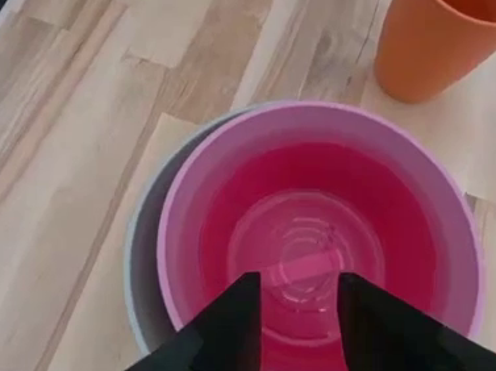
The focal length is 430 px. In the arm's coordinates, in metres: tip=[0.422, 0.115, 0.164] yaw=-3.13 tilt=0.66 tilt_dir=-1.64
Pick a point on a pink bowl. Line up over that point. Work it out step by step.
Pink bowl: pixel (311, 196)
Spot straight below the gripper: (260, 321)
Error right in the image ≈ 0.029 m
Error up in the image ≈ 0.073 m
Image right, in the arm's axes = (cos(yaw), sin(yaw)) = (cos(-3.13), sin(-3.13)) = (-1.000, -0.012)
Image up, in the arm's axes = (-sin(yaw), cos(yaw)) = (0.012, -1.000)
Move = error right * image right + error up * image up = 0.029 * (-1.000, -0.012) + 0.073 * (0.012, -1.000) = (-0.028, -0.073) m
New position = tip + move = (0.422, 0.115) + (-0.028, -0.073) = (0.394, 0.042) m
Distance to move = sqrt((-0.028)^2 + (-0.073)^2) = 0.078 m
Lined up to begin with (within 0.02 m)? 0.078 >= 0.02, so no
